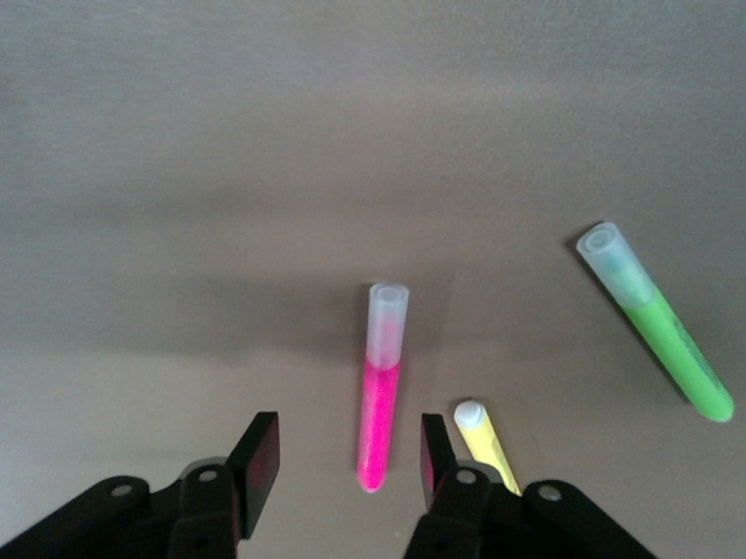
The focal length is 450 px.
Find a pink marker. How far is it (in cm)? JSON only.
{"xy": [381, 390], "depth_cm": 20.5}
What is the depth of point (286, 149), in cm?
15.4
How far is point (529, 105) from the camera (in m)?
0.145
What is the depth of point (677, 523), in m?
0.289
